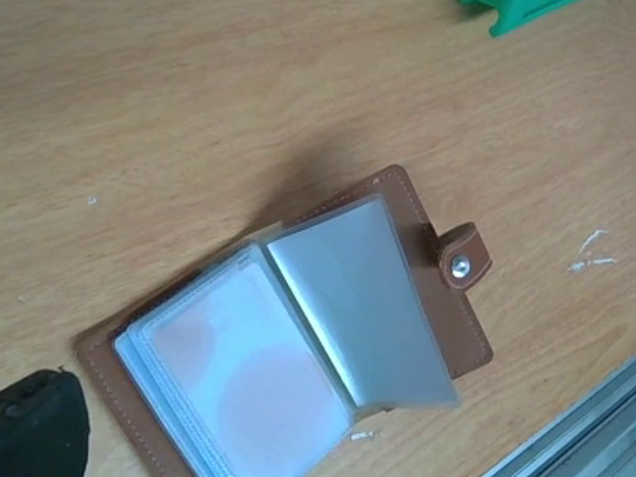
**Roughly how far is the red blot at (237, 384) from the grey leaf at (358, 307) in the actual scene?
[A] 11cm
[B] 3cm
[C] 6cm
[D] 21cm**
[C]

**wondering how long the grey leaf is
[A] 19cm
[B] 9cm
[C] 41cm
[D] 87cm**
[B]

